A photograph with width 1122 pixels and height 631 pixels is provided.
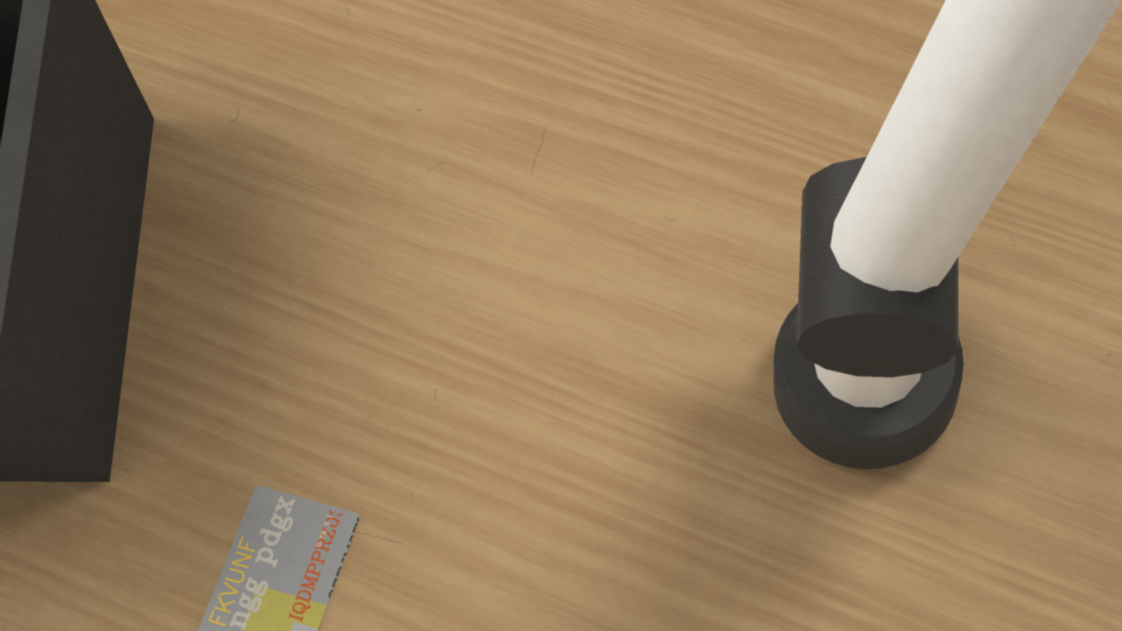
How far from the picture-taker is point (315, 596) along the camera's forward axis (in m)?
1.03

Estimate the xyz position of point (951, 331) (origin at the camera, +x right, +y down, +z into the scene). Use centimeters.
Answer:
(16.0, 0.7, 90.5)

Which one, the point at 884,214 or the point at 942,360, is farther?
the point at 942,360

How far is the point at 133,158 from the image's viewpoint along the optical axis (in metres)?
1.11

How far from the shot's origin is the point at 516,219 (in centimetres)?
110.5

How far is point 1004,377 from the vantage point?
1.05 metres

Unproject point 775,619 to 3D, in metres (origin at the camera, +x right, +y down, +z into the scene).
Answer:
(0.098, 0.138, 1.009)

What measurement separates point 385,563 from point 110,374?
0.16 meters

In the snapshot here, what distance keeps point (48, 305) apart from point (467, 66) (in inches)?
10.88

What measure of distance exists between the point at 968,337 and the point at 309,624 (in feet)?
1.11

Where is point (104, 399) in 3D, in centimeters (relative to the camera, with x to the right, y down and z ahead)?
(-21.7, 4.0, 105.6)

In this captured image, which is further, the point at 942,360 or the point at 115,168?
the point at 115,168

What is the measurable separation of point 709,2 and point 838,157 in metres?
0.11

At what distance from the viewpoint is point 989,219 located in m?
1.08

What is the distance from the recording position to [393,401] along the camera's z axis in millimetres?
1069

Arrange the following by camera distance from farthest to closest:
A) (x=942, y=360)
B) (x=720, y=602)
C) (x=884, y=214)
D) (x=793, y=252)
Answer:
(x=793, y=252) > (x=720, y=602) > (x=942, y=360) > (x=884, y=214)

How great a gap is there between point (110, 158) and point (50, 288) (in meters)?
0.11

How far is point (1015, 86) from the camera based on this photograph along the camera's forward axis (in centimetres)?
74.4

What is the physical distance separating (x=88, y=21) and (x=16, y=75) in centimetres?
8.0

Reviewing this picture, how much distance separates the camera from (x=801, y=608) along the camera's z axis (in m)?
1.01

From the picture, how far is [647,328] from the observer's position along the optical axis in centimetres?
107.4

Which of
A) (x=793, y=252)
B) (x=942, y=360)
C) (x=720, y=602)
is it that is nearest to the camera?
(x=942, y=360)
